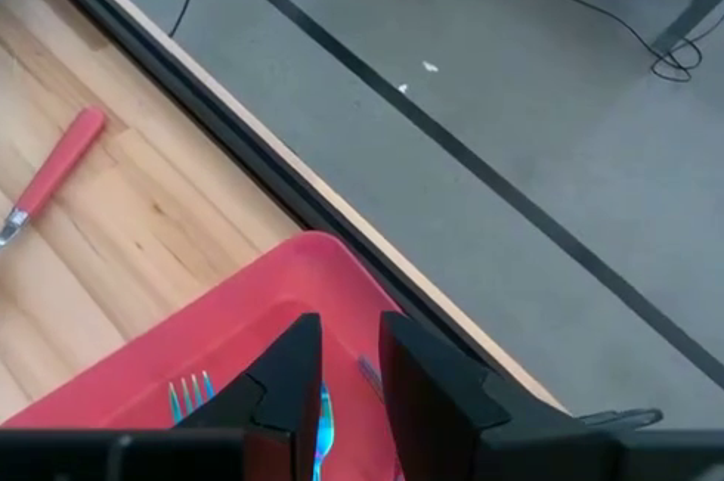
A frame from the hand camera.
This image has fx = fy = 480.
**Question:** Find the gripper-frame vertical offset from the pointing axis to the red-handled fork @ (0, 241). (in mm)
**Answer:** down: 37

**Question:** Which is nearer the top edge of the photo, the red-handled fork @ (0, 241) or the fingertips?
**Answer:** the red-handled fork @ (0, 241)

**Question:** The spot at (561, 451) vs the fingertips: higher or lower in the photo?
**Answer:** lower

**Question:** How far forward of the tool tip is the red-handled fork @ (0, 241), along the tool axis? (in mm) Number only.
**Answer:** 160

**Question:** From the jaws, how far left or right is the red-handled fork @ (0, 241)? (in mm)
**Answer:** left: 189

